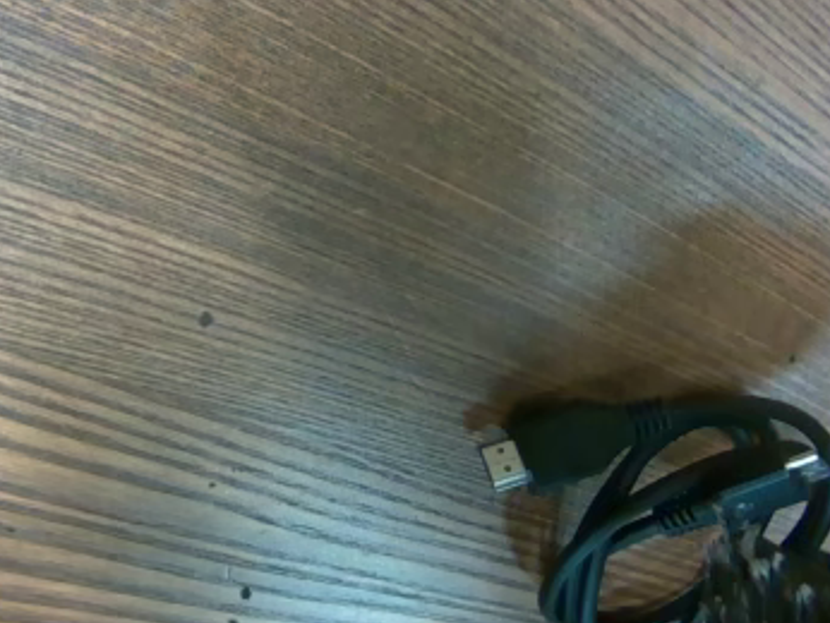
Prompt: Are my fingertips within 24 cm of the metal-tipped plug near <504, 461>? Yes or no?
Response: Yes

